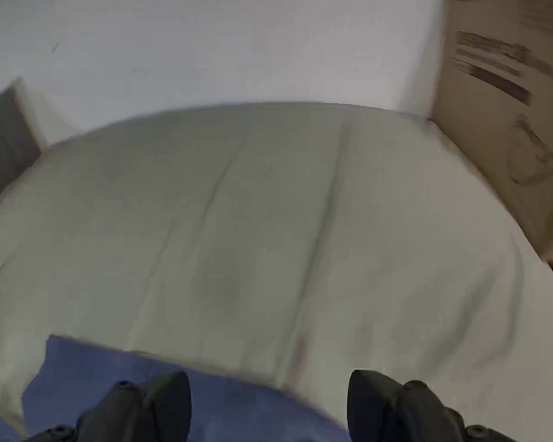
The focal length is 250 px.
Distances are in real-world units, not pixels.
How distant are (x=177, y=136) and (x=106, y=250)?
1.153ft

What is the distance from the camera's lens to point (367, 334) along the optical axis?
0.634 feet

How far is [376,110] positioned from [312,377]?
0.723 m

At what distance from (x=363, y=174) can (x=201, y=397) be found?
36.5cm

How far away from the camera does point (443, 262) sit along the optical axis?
253 mm

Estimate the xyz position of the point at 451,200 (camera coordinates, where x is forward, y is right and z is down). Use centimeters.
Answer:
(34.4, 27.4, -4.3)

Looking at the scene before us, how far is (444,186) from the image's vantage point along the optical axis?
373 mm

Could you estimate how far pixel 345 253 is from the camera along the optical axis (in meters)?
0.263

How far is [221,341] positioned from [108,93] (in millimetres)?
937

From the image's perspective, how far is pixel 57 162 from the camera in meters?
0.580

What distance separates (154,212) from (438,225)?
1.260 feet

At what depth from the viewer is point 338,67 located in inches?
26.02

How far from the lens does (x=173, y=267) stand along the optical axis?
253 mm

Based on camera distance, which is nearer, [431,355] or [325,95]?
[431,355]

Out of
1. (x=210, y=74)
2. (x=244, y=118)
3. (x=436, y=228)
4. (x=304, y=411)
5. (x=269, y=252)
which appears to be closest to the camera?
(x=304, y=411)

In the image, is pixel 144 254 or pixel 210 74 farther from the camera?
pixel 210 74

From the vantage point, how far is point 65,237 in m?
0.304

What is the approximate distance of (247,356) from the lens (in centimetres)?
18.1

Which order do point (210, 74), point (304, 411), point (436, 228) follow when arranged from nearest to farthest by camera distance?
1. point (304, 411)
2. point (436, 228)
3. point (210, 74)

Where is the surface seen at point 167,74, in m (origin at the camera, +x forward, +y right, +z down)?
(0.686, -0.331, -0.479)

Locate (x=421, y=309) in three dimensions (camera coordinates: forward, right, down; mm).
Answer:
(209, 141, 79)

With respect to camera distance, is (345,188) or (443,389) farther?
(345,188)

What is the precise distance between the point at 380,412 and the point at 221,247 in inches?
9.06
